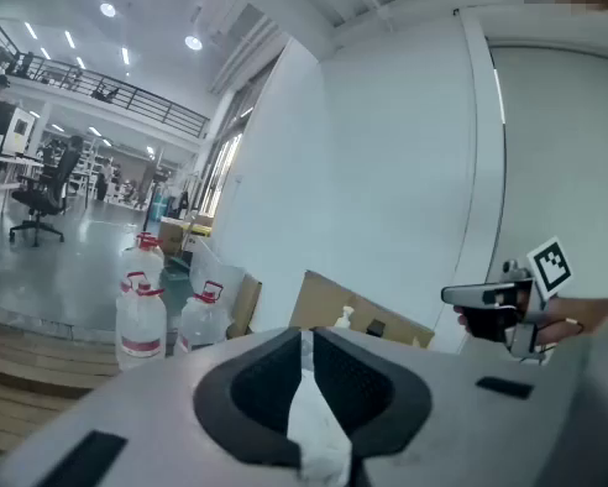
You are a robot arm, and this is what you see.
Input: closest to cam between pixel 263,309 and pixel 139,176?
Output: That would be pixel 263,309.
Input: Give me the range from the camera to pixel 330,257.
Output: Estimated at 88.1 cm.
Input: Tell me the distance from the viewpoint to pixel 127,245.
Output: Somewhere near 207.1 cm.
